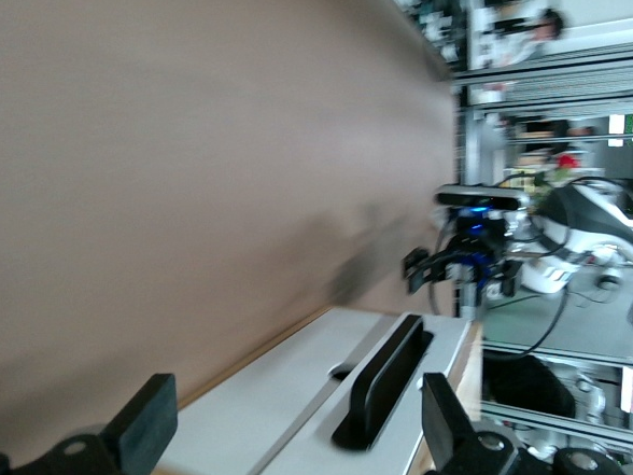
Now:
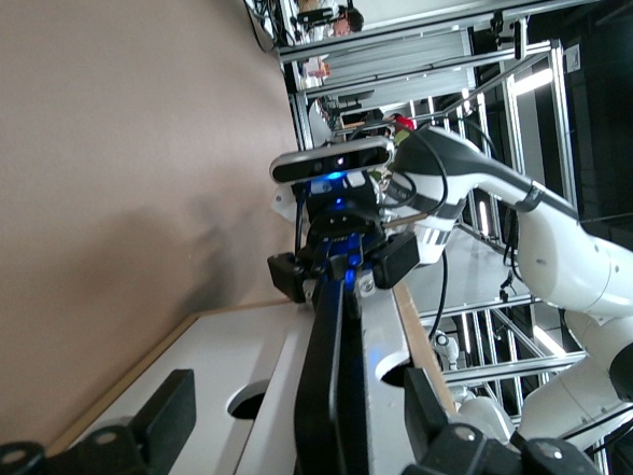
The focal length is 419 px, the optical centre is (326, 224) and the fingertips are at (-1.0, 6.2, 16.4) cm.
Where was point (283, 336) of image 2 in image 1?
[379, 337]
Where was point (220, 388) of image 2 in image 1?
[327, 360]
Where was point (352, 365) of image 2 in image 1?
[411, 366]
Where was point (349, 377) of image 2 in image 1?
[404, 377]
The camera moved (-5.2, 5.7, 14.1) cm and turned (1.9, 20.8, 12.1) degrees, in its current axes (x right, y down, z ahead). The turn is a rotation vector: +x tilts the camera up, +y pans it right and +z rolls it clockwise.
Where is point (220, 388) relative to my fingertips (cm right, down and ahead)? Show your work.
Same point in image 1: (327, 360)
Lens distortion: small, but the shift is too small to rely on once the turn is undone
Depth ≈ 24.7 cm
Right of the camera = (x − centre x) × depth ÷ focal length = (220 − 326) × 24.7 ÷ 419 = -6.2 cm
Down from the camera = (y − centre y) × depth ÷ focal length = (388 − 224) × 24.7 ÷ 419 = 9.7 cm
Offset = (right, down, depth) − fingertips = (-6.2, 9.7, 24.7) − (-1.0, 6.2, 16.4) = (-5.2, 3.5, 8.3) cm
Between the fingers? no
